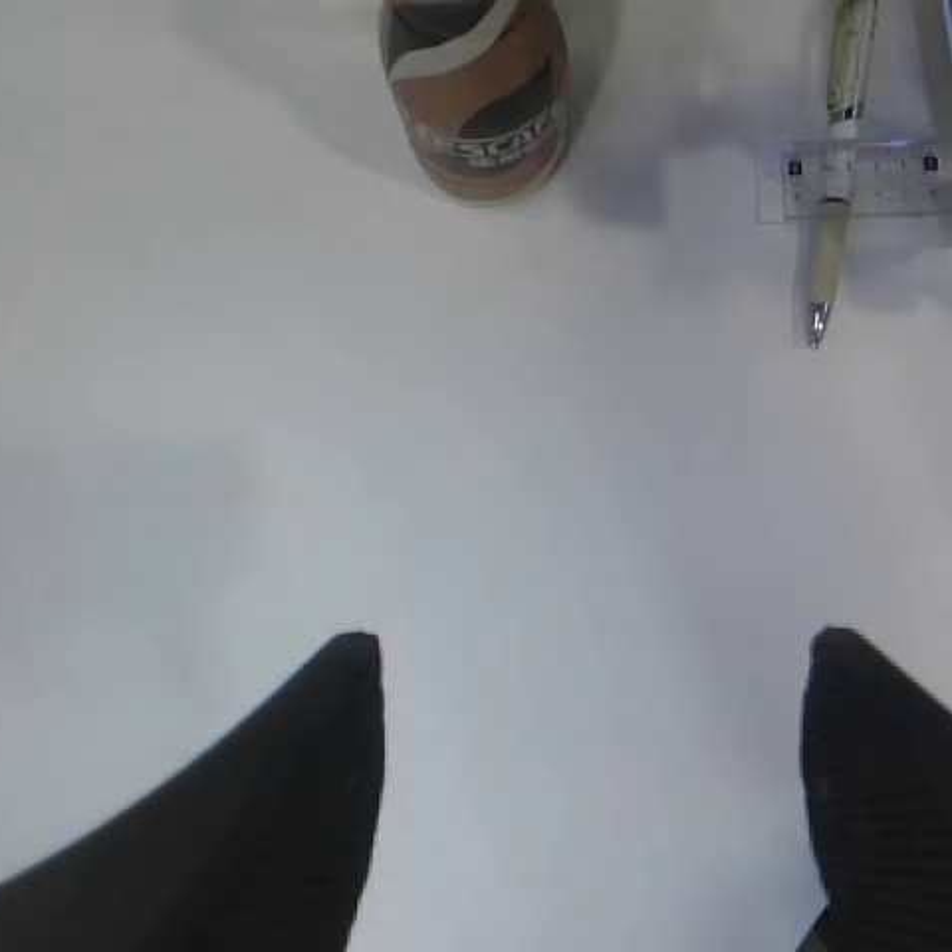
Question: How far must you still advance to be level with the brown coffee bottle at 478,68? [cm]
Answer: Still 18.6 centimeters.

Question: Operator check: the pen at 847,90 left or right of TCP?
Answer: Should be right.

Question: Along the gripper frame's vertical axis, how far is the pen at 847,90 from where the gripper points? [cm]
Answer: In gripper coordinates, the vertical correction needed to align with the pen at 847,90 is 6.5 centimeters up.

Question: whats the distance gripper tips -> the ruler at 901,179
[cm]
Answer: About 30.4 centimeters from the ruler at 901,179.

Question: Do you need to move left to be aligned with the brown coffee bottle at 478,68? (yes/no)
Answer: yes

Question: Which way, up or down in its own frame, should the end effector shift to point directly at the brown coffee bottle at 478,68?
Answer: Go up.

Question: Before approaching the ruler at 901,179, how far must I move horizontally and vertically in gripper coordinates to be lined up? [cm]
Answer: You'd move 11.8 centimeters to the right and 3.4 centimeters up.

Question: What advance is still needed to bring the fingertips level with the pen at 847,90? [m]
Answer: 0.289 meters.

